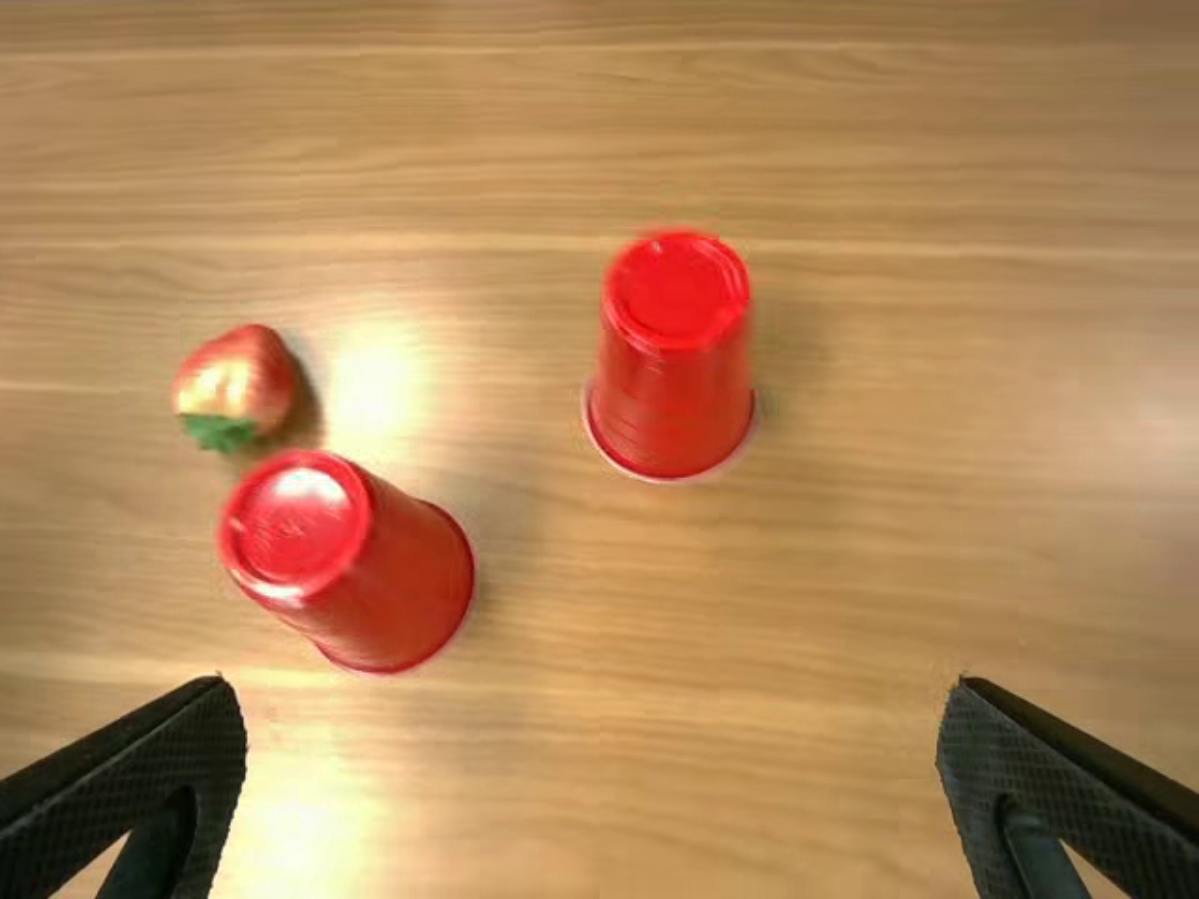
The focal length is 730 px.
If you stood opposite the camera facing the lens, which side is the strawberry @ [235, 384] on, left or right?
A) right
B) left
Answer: A
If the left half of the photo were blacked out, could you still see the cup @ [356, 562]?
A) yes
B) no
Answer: B
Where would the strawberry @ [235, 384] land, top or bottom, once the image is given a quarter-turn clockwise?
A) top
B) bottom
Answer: A
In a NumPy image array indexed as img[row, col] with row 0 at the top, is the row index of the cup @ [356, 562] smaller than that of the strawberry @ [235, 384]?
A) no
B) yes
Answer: A
